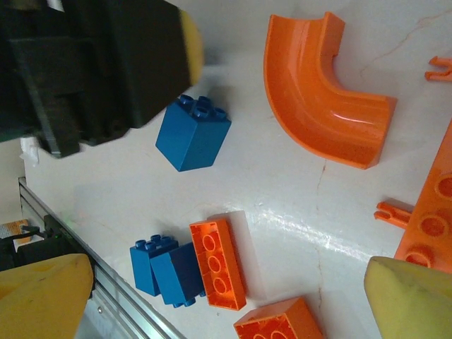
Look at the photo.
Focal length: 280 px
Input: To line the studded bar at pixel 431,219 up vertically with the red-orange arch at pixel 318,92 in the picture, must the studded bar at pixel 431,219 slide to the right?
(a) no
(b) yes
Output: a
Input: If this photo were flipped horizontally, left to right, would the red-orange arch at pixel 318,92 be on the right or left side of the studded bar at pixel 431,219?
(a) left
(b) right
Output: b
